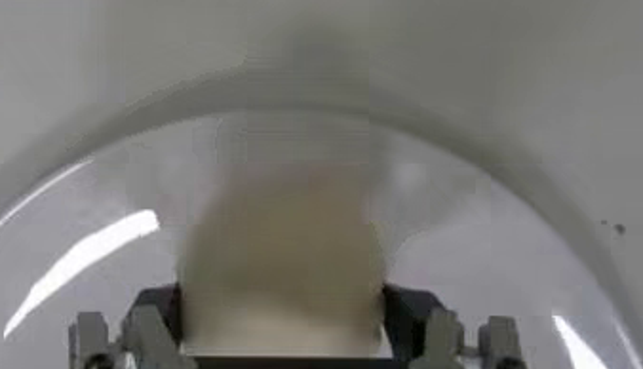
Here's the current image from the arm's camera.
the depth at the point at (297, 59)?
~27.7cm.

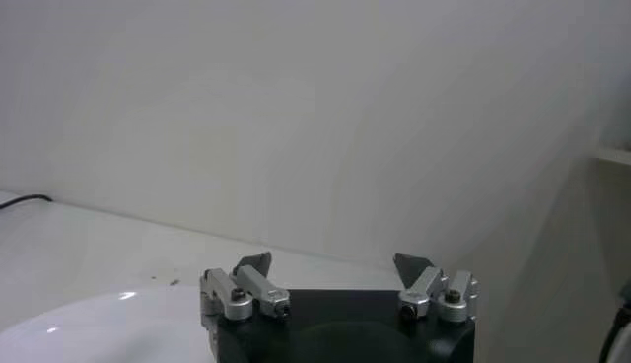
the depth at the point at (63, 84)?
~52.6cm.

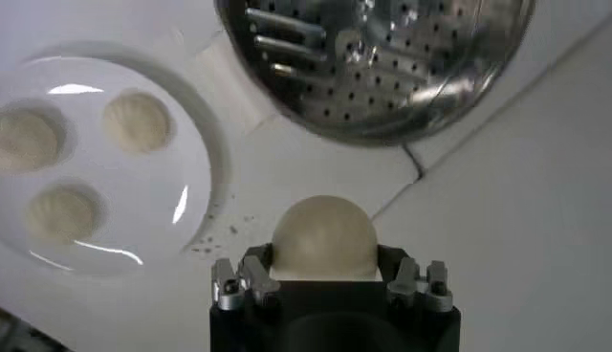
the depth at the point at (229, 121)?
~48.0cm.

